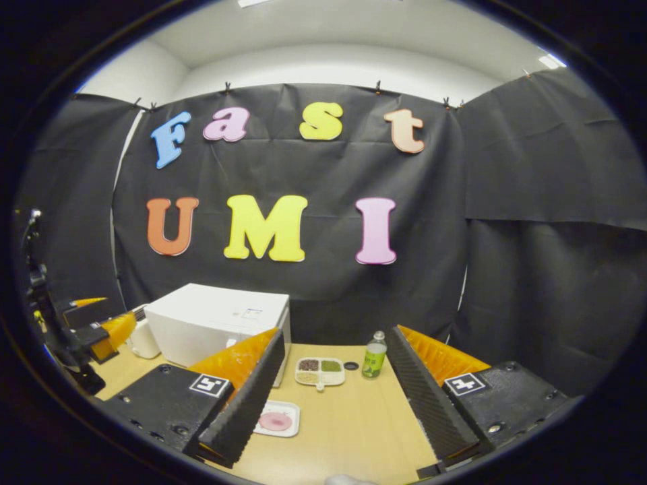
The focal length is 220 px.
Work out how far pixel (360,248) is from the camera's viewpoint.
Around 827 millimeters
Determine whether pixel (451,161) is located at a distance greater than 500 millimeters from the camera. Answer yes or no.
Yes
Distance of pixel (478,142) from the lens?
Around 667 millimeters
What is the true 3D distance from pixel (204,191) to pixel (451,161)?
Around 1115 millimeters
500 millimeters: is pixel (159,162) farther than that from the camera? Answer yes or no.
Yes
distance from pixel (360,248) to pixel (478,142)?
Around 772 millimeters
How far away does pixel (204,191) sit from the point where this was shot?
Around 812 millimeters
